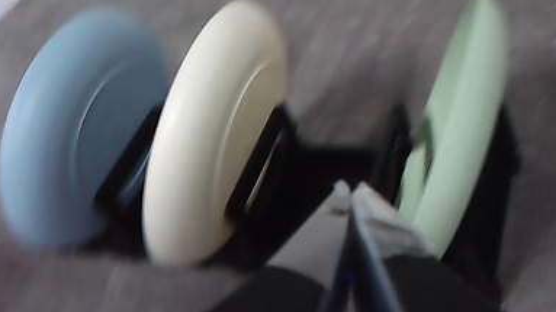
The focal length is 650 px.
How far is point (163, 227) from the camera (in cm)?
38.9
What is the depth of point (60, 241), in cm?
47.1
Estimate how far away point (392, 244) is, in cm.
10.5
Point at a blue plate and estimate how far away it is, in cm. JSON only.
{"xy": [73, 125], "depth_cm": 45.0}
